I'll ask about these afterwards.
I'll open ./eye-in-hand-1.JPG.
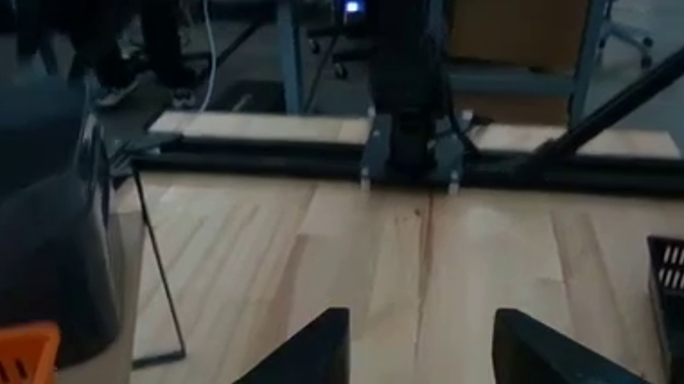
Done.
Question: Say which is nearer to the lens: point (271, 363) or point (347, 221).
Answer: point (271, 363)

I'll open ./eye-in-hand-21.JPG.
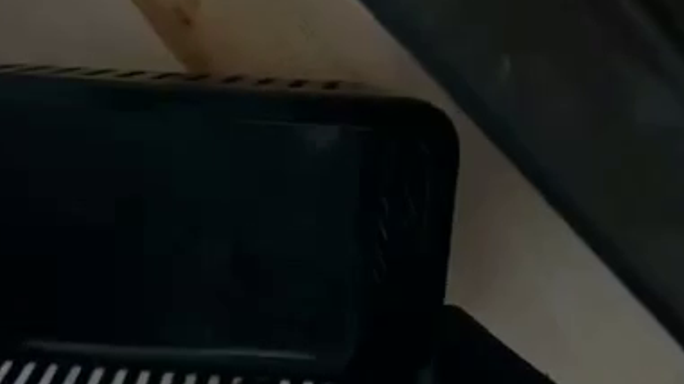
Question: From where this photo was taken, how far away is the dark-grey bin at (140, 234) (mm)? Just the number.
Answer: 172

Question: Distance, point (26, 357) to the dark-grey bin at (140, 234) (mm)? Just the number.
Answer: 61

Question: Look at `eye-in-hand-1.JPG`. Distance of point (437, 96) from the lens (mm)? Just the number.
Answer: 670

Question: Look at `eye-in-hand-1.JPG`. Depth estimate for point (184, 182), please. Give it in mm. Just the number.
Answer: 759

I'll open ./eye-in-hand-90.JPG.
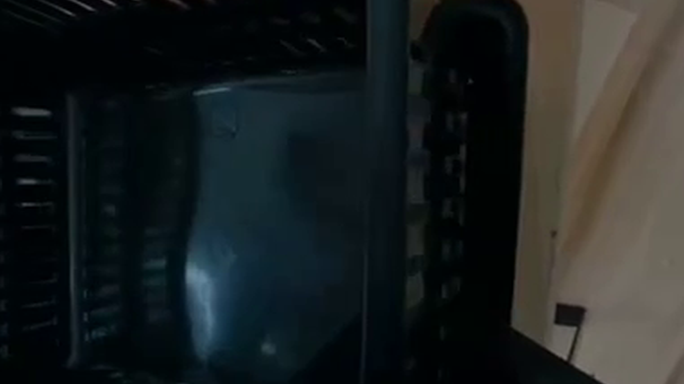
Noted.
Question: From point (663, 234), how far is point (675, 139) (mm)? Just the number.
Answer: 47

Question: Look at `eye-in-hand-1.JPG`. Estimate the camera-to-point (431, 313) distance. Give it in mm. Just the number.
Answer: 529

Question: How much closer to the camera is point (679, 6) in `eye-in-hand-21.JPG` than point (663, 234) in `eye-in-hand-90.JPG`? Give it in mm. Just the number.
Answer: 165

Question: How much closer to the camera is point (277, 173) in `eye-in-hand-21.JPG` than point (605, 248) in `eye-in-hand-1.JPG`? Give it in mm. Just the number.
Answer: 442

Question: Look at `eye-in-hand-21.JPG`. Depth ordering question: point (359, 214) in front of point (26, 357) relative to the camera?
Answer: Yep.

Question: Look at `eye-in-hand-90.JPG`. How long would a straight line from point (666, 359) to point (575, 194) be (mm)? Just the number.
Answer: 98

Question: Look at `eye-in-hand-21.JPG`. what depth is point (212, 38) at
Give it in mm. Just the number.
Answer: 155

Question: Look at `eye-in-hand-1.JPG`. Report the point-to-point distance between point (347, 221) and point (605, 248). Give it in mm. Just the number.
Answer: 283

